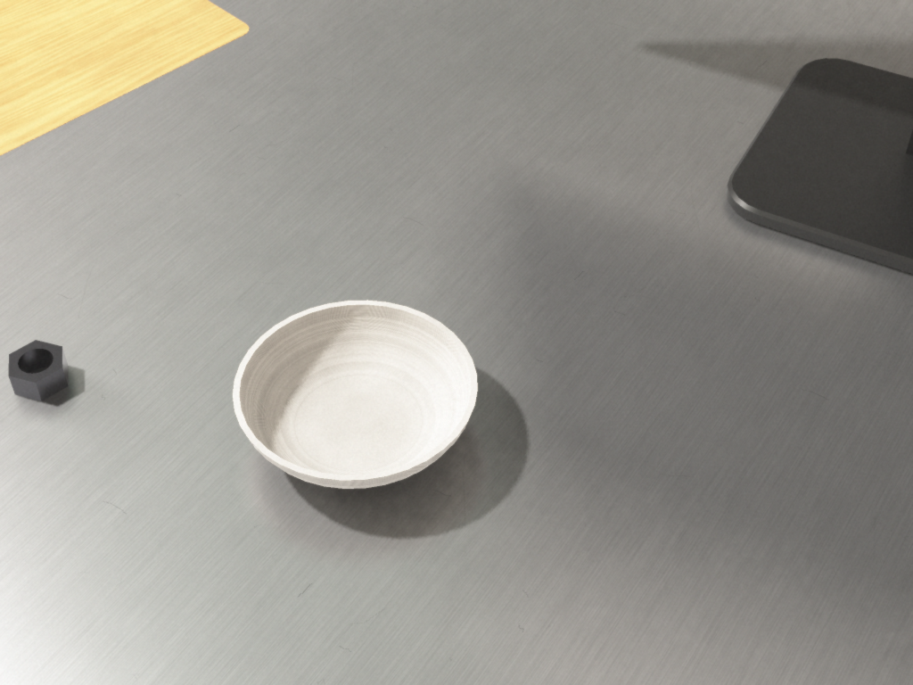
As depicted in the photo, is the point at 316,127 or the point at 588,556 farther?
the point at 316,127

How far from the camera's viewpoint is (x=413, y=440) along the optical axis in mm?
628

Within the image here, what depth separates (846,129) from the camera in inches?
31.03

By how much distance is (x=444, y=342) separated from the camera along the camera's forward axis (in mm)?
644

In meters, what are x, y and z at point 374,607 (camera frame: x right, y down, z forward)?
(-0.035, 0.113, 0.568)

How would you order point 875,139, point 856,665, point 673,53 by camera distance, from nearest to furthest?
point 856,665 → point 875,139 → point 673,53

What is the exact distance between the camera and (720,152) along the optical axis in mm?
789

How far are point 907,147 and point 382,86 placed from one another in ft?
1.04

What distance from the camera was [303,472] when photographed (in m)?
0.58

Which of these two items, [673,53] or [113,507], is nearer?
[113,507]

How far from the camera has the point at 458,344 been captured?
0.64 m

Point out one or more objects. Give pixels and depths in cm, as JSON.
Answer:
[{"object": "bowl", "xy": [355, 393], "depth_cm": 64.9}]

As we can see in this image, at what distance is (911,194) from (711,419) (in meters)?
0.21

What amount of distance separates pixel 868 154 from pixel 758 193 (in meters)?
0.08

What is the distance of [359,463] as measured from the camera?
61.8cm

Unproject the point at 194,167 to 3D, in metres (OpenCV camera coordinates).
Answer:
(-0.153, -0.102, 0.780)

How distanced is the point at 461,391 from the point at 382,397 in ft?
0.14

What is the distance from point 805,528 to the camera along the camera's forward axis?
597 millimetres
